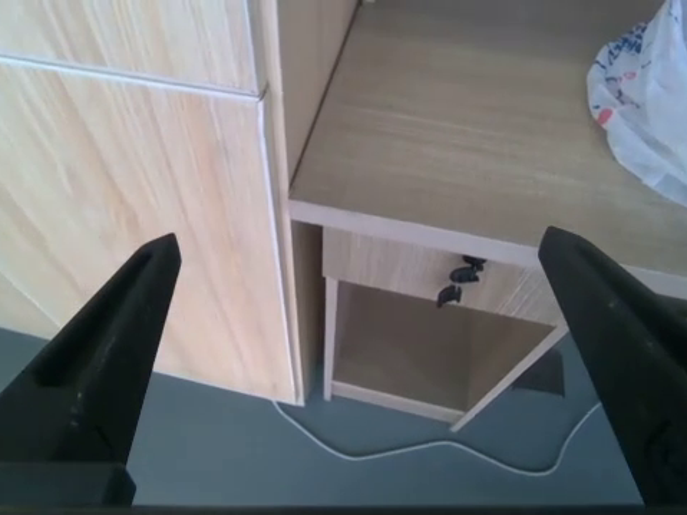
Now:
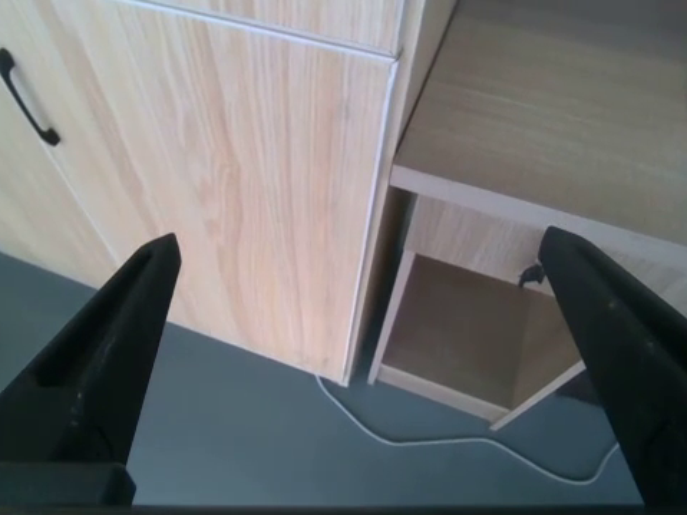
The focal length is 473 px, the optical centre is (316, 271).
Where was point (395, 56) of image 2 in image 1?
[258, 95]
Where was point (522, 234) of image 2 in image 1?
[433, 257]
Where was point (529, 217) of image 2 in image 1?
[433, 240]
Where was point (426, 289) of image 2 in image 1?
[372, 298]
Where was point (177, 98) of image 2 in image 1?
[50, 149]
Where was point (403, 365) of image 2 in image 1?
[355, 381]
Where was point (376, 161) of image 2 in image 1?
[268, 197]
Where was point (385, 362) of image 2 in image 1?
[336, 379]
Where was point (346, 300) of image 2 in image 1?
[277, 330]
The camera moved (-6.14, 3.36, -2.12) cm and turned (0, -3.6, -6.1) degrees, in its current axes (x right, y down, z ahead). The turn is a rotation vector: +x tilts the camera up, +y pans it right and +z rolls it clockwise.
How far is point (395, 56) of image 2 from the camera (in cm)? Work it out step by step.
Match in image 1: (258, 95)
Lens distortion: small
Without the rotation = (258, 95) rotated by (0, 3.6, 6.1) degrees = (307, 92)
Disparity in x = 307 - 395 = -88 px
Pixels from centre = 307 - 316 = -9 px
Depth = (focal length × move right - pixels from centre × move ahead) / disparity = (473 × (-6.14) - (-9) × (-2.12)) / (-88) = (-2904.22 - 19.08) / (-88) = -2923.3 / (-88) = 33.2 cm
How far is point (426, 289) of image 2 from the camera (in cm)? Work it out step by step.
Match in image 1: (372, 298)
Lens distortion: small
Without the rotation = (372, 298) rotated by (0, 3.6, 6.1) degrees = (399, 306)
Disparity in x = 399 - 426 = -27 px
Pixels from centre = 399 - 316 = 83 px
Depth = (focal length × move right - pixels from centre × move ahead) / disparity = (473 × (-6.14) - 83 × (-2.12)) / (-27) = (-2904.22 - (-175.96)) / (-27) = -2728.26 / (-27) = 101.0 cm
